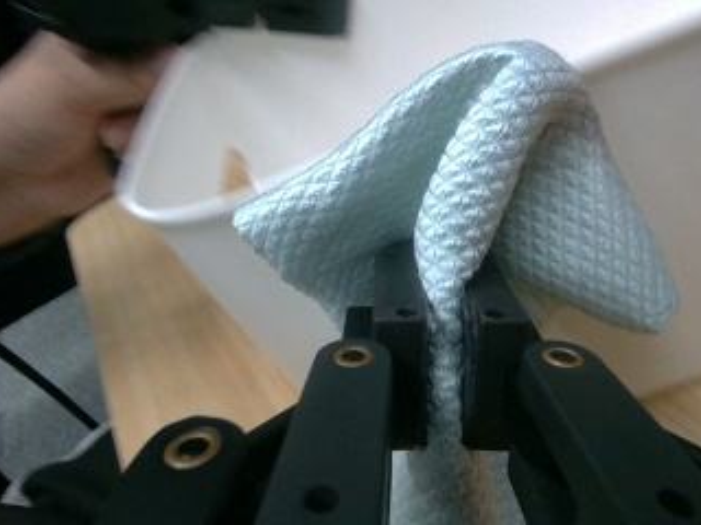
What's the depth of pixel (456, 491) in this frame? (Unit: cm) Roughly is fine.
Roughly 8 cm

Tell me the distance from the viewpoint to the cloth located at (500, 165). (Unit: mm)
Roughly 80 mm

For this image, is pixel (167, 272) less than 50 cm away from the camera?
Yes

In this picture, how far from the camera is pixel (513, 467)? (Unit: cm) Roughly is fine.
Roughly 7 cm

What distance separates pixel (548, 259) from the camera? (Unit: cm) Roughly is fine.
Roughly 10 cm

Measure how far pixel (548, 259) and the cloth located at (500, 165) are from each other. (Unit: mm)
Roughly 27 mm

